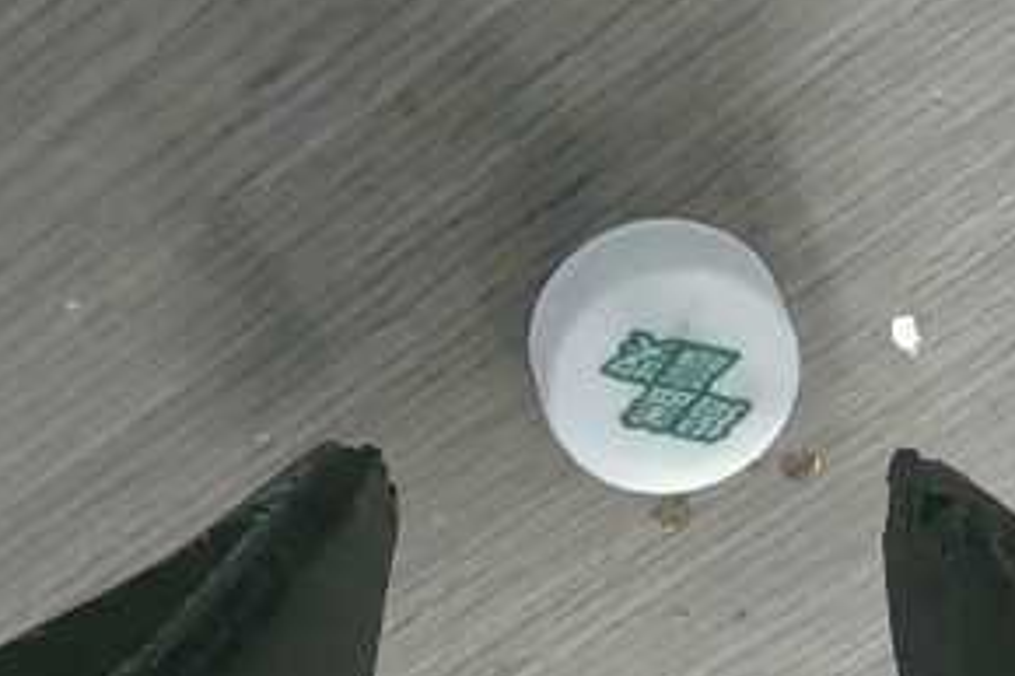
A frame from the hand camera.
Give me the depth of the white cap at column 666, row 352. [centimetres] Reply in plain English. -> The camera is 15.0 centimetres from the white cap at column 666, row 352.
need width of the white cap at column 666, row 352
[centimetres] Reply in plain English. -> Something like 2.9 centimetres.
